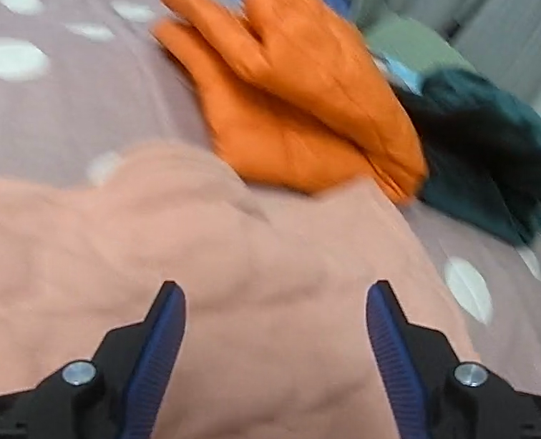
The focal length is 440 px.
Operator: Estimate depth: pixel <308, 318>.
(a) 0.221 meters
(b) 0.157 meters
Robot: a
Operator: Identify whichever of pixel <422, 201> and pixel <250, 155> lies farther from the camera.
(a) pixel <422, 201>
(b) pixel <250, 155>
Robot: a
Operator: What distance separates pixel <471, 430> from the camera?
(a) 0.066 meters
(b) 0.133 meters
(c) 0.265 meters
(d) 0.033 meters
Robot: a
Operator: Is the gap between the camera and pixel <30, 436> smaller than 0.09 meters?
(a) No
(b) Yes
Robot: b
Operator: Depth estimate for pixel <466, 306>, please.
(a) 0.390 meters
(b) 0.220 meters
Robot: a
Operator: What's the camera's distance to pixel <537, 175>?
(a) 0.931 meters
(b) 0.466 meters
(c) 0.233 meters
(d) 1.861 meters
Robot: b
